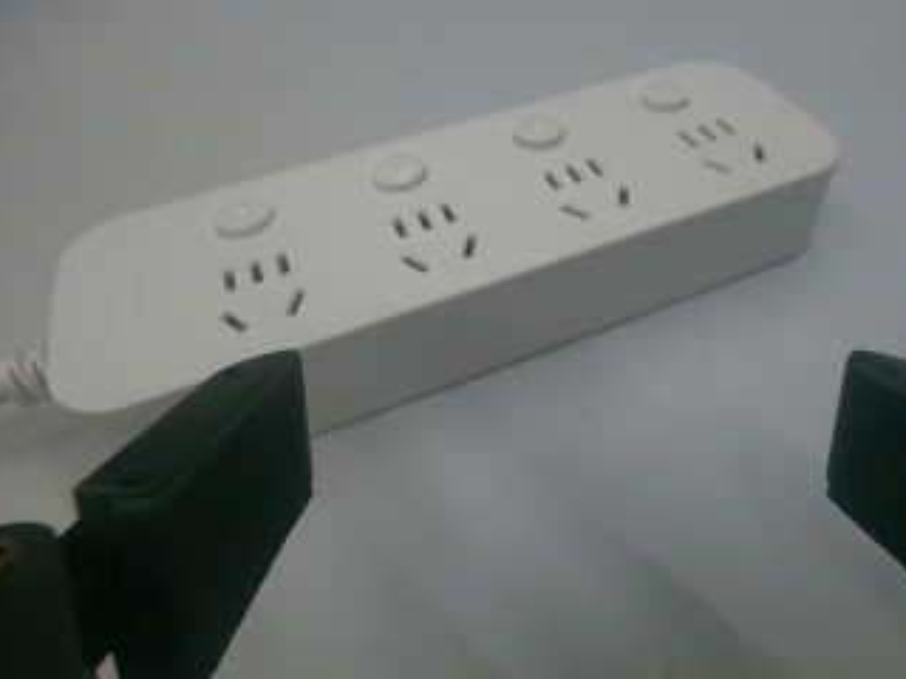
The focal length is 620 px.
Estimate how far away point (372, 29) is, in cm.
30.2
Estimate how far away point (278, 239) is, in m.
0.153
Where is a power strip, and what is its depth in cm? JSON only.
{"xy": [420, 258], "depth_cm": 14.5}
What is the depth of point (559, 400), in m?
0.155
